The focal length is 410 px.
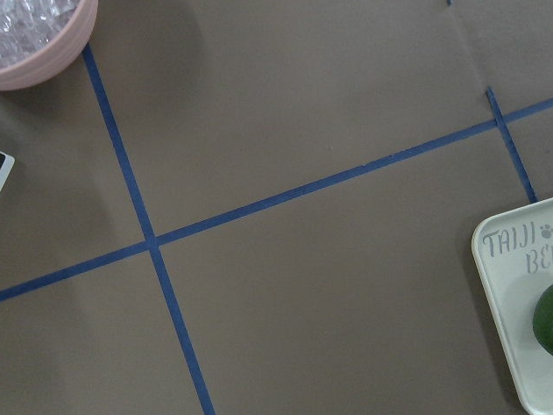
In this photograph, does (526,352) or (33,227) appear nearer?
(33,227)

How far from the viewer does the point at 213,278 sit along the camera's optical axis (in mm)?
407

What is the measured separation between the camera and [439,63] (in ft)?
1.50

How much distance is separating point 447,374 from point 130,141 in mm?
403

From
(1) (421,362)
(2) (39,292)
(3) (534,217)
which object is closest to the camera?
(2) (39,292)

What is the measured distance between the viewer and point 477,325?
42.8 centimetres

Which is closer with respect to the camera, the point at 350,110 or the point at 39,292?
the point at 39,292

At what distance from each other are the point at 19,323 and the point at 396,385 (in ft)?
1.23

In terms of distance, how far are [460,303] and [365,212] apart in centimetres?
13.9

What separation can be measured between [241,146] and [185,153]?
0.190 feet

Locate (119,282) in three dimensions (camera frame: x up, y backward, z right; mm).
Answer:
(-74, -397, -153)

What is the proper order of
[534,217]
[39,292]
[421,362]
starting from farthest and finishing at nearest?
[534,217]
[421,362]
[39,292]

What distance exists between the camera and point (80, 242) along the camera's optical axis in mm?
398

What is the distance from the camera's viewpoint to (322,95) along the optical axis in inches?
17.30

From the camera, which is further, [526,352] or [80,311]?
[526,352]

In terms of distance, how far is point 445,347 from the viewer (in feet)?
1.38

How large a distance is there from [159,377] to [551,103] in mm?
518

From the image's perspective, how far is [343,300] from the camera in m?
0.42

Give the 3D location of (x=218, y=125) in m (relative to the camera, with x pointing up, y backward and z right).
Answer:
(0.086, -0.424, -0.060)

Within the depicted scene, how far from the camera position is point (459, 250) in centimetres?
43.5

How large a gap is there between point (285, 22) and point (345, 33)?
0.222ft

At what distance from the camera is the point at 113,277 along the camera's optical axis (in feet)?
1.30

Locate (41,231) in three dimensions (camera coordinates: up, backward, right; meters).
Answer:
(-0.023, -0.396, -0.228)
